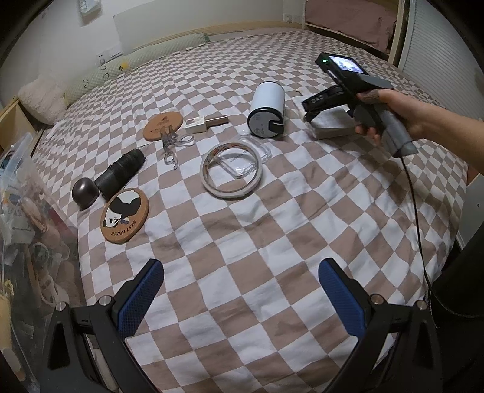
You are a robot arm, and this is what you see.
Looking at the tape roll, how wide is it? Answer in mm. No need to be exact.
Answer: 90
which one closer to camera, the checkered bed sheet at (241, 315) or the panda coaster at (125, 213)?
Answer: checkered bed sheet
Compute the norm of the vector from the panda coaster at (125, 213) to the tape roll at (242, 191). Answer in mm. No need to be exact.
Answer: 182
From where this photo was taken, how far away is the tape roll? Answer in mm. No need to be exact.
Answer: 247
